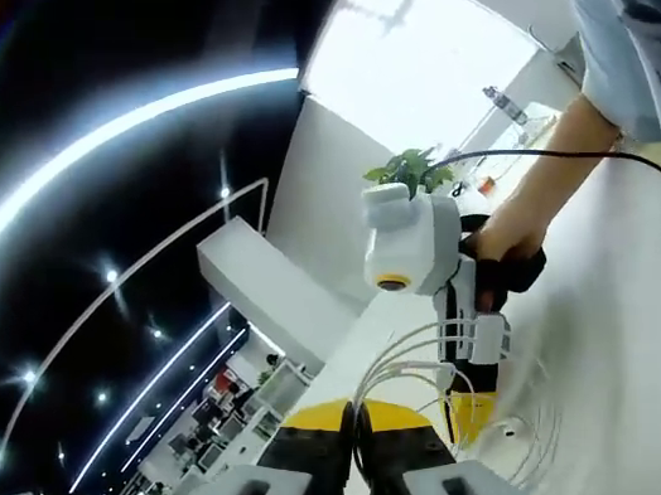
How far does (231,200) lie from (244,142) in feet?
2.299

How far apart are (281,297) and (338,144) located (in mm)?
1751

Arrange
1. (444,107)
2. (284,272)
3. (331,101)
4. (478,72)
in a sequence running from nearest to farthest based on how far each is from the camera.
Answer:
(478,72), (444,107), (331,101), (284,272)

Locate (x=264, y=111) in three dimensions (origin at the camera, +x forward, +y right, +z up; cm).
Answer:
(247.3, -70.2, 142.9)

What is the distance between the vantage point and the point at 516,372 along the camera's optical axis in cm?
15.3

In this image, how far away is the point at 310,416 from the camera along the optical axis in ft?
0.279

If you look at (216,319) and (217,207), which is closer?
(217,207)

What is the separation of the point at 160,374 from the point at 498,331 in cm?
513.2

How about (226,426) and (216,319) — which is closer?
(226,426)

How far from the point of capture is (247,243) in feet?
10.176

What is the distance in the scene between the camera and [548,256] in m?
0.213

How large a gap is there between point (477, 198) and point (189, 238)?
310.3 centimetres

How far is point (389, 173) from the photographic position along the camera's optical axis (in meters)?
0.921

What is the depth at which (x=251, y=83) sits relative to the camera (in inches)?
69.32

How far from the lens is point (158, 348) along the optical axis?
3.523 m

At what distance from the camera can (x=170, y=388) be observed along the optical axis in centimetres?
411.8

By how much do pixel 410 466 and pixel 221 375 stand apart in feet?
17.767

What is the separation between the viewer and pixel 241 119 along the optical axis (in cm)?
233.8

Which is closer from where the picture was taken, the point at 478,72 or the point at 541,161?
the point at 541,161

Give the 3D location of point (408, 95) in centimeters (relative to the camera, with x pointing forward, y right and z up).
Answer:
(196.6, 63.1, 133.6)

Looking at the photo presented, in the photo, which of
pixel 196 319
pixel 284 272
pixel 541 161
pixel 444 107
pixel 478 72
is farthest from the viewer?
pixel 196 319

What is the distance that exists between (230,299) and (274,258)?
31.23 inches

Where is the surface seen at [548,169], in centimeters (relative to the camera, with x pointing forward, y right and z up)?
(15.3, 16.8, 6.9)
